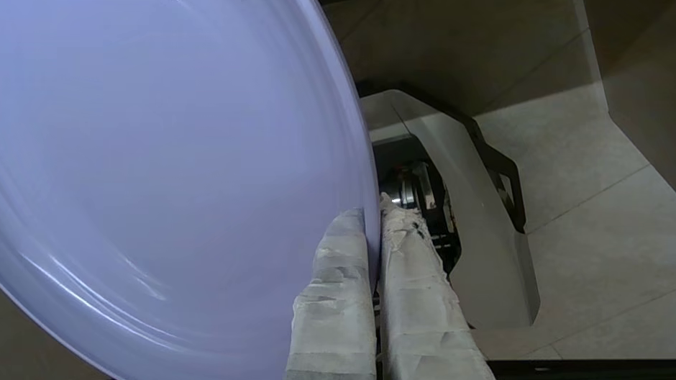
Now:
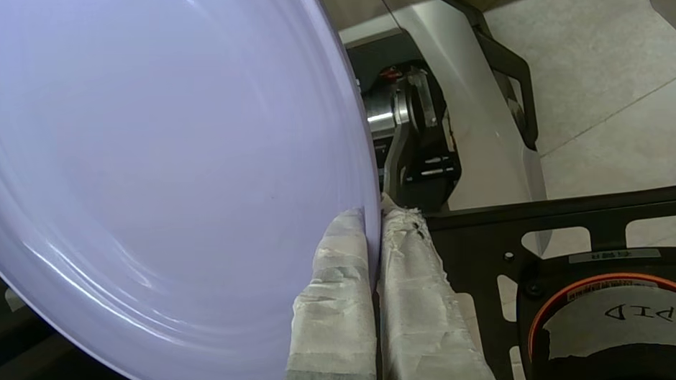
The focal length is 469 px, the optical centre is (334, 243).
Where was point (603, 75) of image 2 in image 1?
[573, 167]
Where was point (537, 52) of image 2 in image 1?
[519, 149]
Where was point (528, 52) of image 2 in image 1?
[512, 148]
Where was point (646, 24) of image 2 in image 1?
[610, 127]
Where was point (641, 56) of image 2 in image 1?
[607, 153]
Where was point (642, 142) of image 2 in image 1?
[611, 225]
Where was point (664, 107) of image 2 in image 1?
[628, 196]
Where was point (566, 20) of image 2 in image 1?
[540, 121]
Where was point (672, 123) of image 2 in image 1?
[636, 209]
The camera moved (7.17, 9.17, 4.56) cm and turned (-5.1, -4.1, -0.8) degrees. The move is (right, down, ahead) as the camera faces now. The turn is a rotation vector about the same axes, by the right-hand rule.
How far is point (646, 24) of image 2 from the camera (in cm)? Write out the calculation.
Same point in image 1: (610, 127)
Lens distortion: small
Without the rotation = (610, 127) rotated by (5.1, 4.1, 0.8) degrees = (668, 79)
Parallax in y = 79 - 24 = 55 px
Pixels from centre = 79 - 243 = -164 px
Depth = (focal length × move down - pixels from centre × move ahead) / parallax = (469 × 9.17 - (-164) × 4.56) / 55 = (4300.73 - (-747.84)) / 55 = 5048.57 / 55 = 91.8 cm
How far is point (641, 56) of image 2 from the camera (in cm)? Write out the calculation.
Same point in image 1: (607, 153)
Lens distortion: small
Without the rotation = (607, 153) rotated by (5.1, 4.1, 0.8) degrees = (662, 108)
Parallax in y = 108 - 56 = 52 px
Pixels from centre = 108 - 243 = -135 px
Depth = (focal length × move down - pixels from centre × move ahead) / parallax = (469 × 9.17 - (-135) × 4.56) / 52 = (4300.73 - (-615.6)) / 52 = 4916.33 / 52 = 94.5 cm
